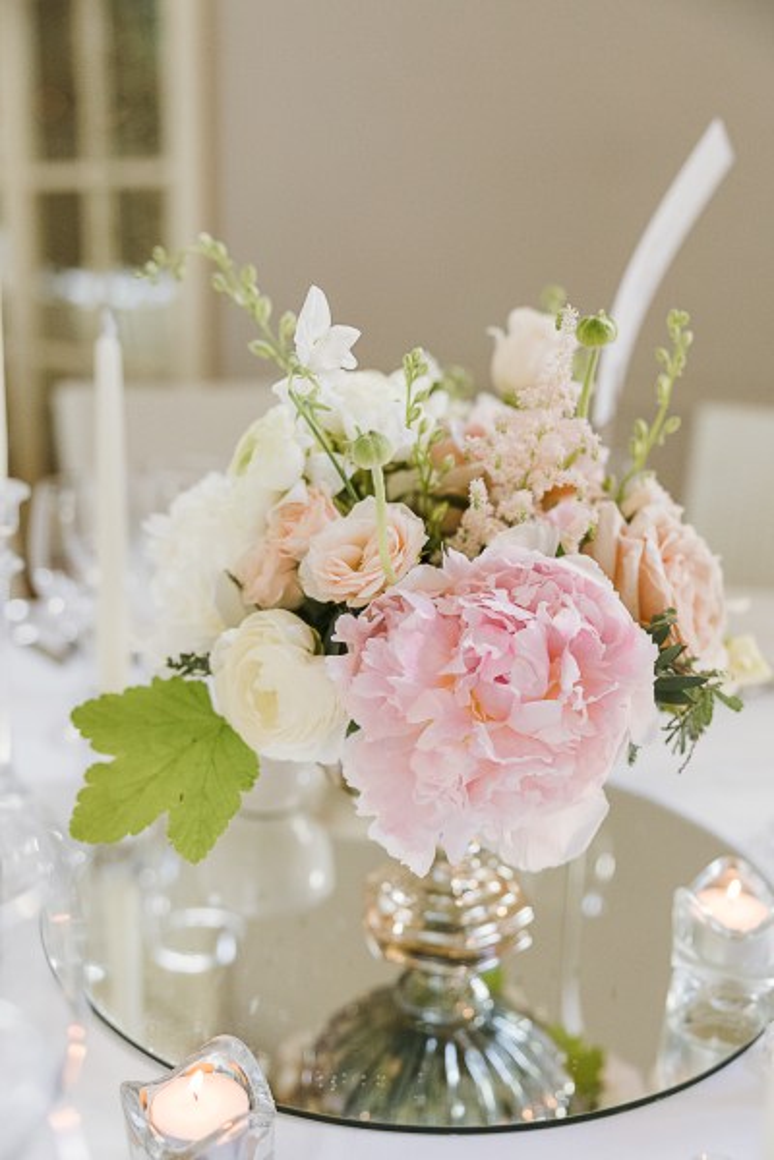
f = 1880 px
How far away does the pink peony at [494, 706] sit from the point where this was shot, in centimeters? 76.9 centimeters
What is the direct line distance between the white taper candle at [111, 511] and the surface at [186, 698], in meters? 0.182 meters
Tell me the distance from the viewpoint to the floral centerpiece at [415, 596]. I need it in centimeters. 78.4 centimeters
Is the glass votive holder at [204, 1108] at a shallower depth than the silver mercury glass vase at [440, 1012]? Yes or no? yes
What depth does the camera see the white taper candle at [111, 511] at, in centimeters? 101.1 centimeters
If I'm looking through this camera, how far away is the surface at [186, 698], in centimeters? 86.5 centimeters
